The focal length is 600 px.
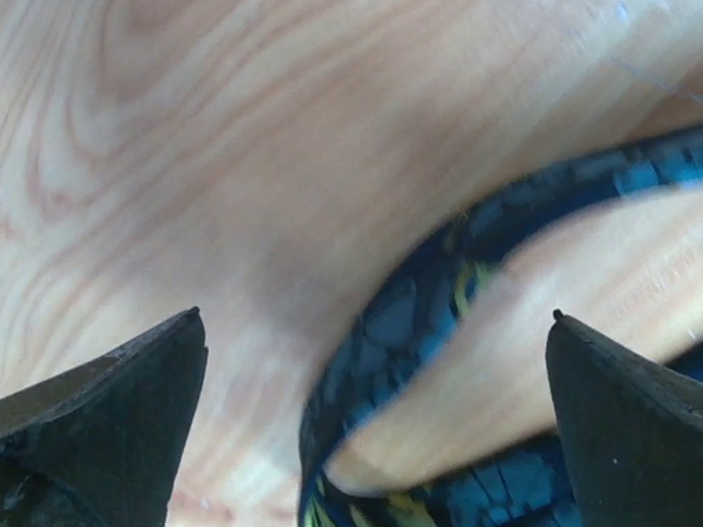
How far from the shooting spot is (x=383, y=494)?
20.3 cm

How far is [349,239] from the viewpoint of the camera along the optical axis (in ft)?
0.520

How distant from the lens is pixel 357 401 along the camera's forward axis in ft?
0.510

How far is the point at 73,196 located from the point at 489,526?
0.155 metres

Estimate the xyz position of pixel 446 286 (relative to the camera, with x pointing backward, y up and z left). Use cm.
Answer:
(-14.3, -0.5, -2.3)

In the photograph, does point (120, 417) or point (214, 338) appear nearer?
point (120, 417)

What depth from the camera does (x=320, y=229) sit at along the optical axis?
6.20 inches

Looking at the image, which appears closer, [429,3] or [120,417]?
[120,417]

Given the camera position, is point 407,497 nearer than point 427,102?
No

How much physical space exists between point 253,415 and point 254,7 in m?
0.119

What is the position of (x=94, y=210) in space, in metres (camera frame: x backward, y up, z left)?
(-0.157, 0.014, 0.067)

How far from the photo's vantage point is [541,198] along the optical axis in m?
0.141

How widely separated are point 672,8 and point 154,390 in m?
0.138

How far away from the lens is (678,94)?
0.137m

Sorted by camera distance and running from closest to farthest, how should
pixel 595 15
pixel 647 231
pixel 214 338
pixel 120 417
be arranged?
pixel 120 417
pixel 595 15
pixel 647 231
pixel 214 338

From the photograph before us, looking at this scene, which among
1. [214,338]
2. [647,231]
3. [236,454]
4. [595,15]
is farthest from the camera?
[236,454]

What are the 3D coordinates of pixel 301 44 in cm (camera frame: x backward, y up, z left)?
(-13.5, 5.0, 1.1)

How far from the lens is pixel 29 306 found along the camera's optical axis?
0.171 m

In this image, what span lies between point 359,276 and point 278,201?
1.20 inches

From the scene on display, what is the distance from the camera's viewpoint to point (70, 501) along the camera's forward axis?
0.086 metres

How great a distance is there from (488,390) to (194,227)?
0.326 ft

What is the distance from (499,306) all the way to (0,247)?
5.39 inches

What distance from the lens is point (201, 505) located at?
8.22 inches
